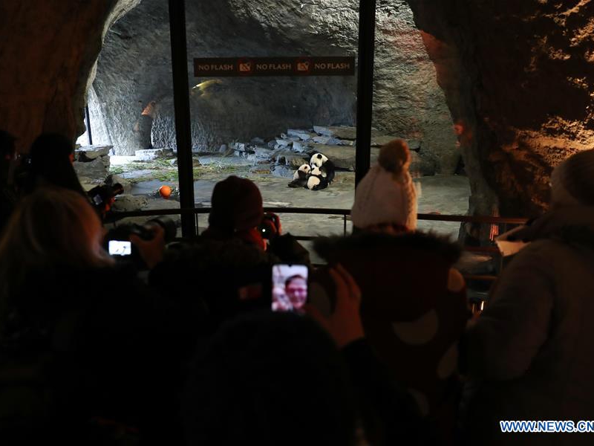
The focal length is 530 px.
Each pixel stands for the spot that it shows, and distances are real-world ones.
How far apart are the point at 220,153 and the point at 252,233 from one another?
9.70m

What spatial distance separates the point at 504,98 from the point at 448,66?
4.84 ft

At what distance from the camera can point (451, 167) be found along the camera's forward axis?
42.0 feet

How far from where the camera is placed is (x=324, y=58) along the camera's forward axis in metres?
4.95

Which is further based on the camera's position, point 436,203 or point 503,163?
point 436,203

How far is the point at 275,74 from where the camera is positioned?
503 cm

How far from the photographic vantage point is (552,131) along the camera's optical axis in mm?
4706

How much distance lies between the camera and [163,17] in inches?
494

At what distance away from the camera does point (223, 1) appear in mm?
10605

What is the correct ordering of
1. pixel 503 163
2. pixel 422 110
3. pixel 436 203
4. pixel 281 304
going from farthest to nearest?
pixel 422 110 → pixel 436 203 → pixel 503 163 → pixel 281 304

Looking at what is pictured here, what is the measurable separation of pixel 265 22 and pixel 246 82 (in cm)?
184

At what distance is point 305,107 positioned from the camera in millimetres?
12463

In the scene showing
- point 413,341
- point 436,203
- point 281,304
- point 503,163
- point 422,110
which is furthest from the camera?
point 422,110

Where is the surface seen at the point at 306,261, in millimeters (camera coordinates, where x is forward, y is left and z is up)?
(2160, -37, -155)

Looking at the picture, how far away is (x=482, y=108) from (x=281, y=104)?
7885 millimetres

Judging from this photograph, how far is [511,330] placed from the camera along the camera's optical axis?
1405 mm

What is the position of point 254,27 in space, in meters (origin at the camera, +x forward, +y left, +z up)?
(11.06, 0.89, 4.05)

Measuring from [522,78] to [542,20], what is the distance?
52 cm

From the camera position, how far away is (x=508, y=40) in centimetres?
482

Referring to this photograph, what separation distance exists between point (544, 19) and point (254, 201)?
11.6 feet

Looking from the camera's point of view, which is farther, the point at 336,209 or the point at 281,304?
the point at 336,209

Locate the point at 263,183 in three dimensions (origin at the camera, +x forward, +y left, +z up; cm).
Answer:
(1043, 67, 76)

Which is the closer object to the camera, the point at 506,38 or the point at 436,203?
the point at 506,38
